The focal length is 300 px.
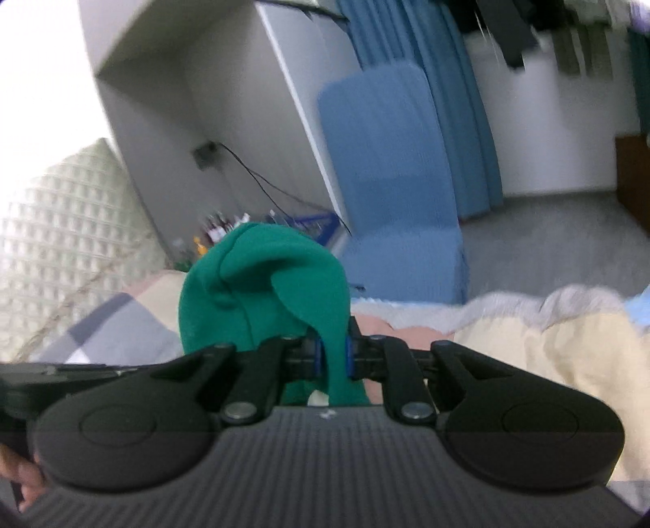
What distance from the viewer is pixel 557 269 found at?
1084mm

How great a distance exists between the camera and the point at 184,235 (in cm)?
99.3

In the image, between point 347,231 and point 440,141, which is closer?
point 440,141

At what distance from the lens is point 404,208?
3.159 ft

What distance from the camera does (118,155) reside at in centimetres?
75.9

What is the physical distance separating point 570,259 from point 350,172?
1.127 metres

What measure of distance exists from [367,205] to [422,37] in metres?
1.031

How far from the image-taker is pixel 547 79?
1165 millimetres

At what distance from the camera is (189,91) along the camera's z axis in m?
0.996

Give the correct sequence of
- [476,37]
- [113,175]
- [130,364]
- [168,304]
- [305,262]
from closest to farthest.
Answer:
[305,262] < [130,364] < [168,304] < [113,175] < [476,37]

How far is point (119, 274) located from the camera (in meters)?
0.718

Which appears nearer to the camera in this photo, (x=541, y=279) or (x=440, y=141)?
(x=440, y=141)

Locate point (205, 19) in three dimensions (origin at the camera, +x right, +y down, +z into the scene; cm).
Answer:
(-40.2, -74.8, 70.8)

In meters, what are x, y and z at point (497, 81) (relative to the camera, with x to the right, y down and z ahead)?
(0.961, -0.950, 1.322)

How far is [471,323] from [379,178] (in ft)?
2.309

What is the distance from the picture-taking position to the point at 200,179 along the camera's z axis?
1075 mm

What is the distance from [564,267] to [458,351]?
1452mm
